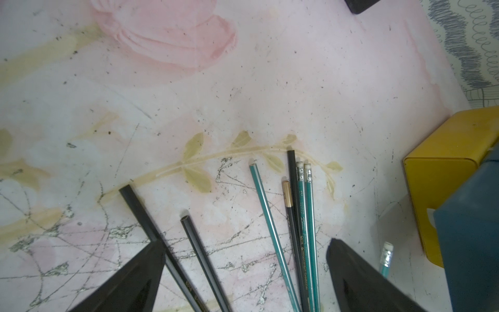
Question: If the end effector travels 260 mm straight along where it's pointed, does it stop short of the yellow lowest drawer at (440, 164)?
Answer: Nope.

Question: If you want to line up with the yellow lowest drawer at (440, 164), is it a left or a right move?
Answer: Right.

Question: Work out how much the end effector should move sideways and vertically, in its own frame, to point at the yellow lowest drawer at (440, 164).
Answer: Right 261 mm and down 31 mm.

